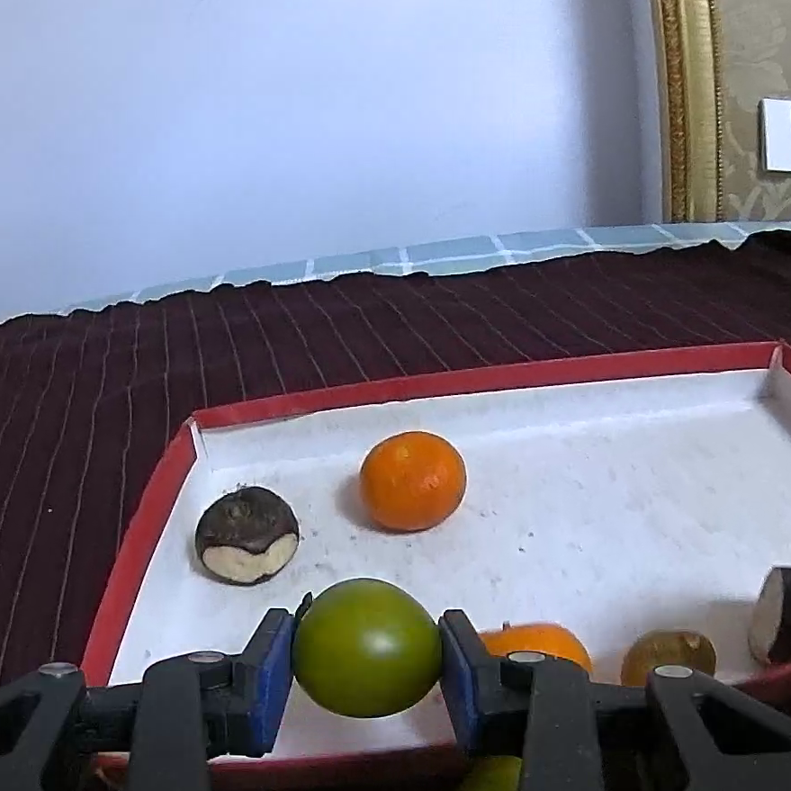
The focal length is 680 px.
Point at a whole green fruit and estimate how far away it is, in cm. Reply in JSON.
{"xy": [368, 649], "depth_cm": 12.8}
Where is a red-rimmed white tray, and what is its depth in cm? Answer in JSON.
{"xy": [606, 487], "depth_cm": 28.4}
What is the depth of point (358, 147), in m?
0.81
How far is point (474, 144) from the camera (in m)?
0.79
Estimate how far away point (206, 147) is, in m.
0.82
